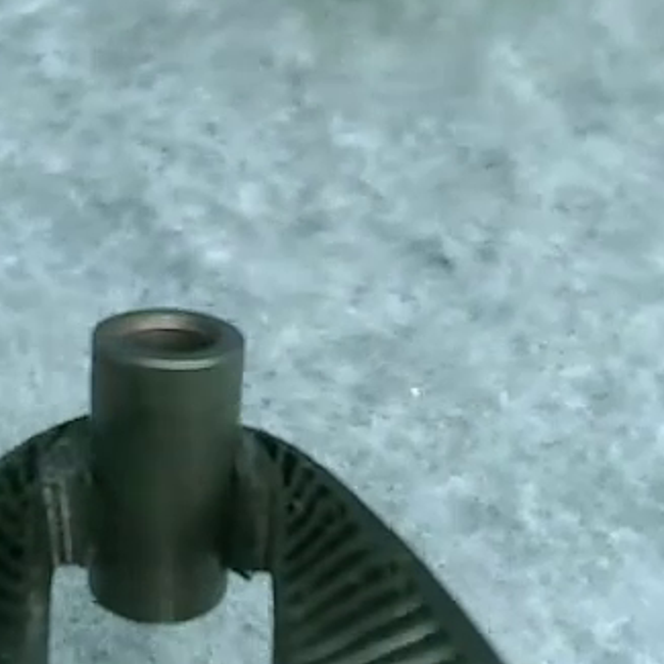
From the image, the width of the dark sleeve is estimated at 0.017m.
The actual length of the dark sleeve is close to 0.038m.
